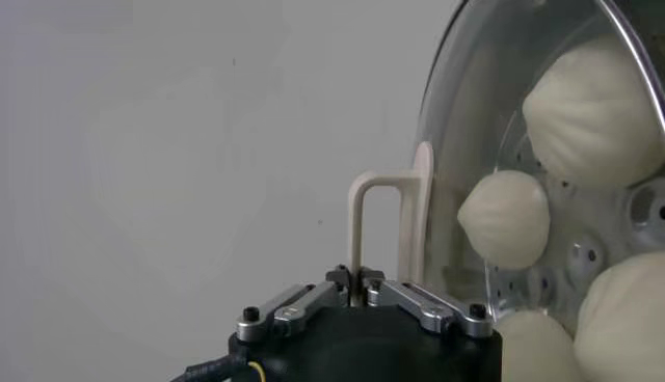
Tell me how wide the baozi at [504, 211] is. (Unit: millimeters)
67 mm.
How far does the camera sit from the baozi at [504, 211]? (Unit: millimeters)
248 mm.
